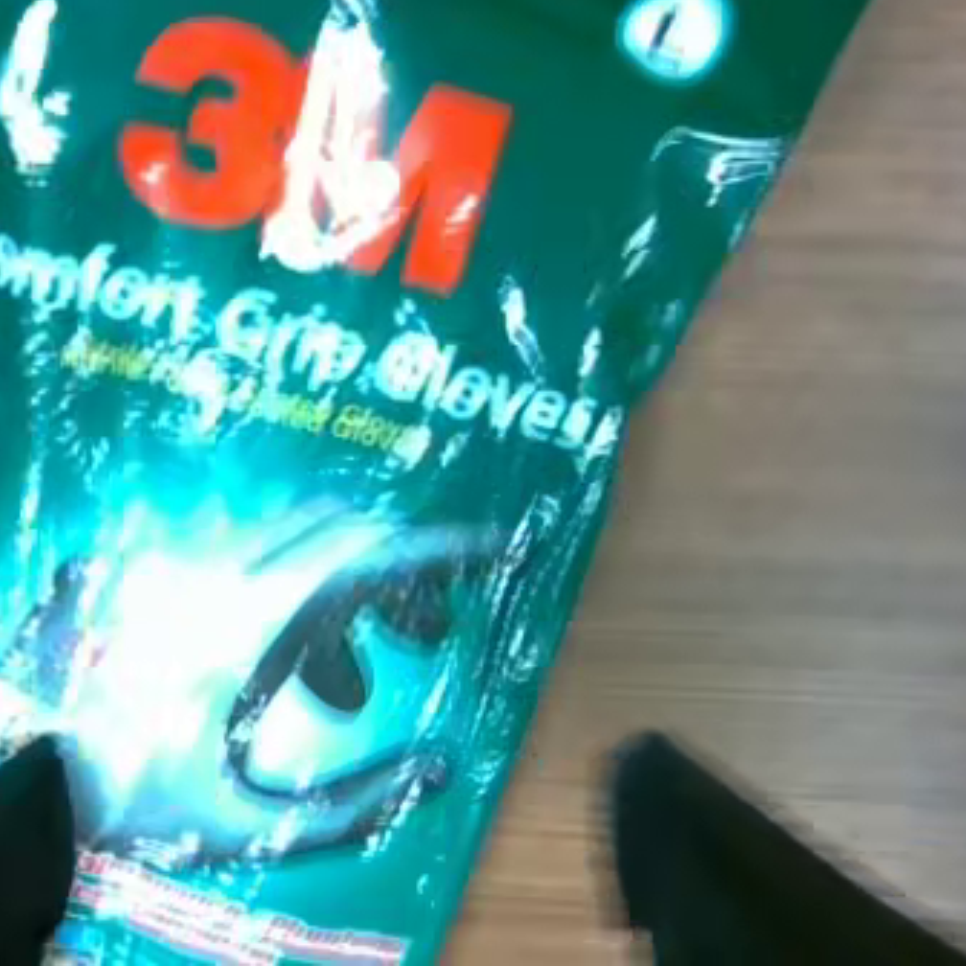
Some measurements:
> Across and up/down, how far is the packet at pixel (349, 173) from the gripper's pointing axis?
Left by 0.1 centimeters and up by 4.6 centimeters.
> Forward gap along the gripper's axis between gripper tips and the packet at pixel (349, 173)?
Around 8.3 centimeters.
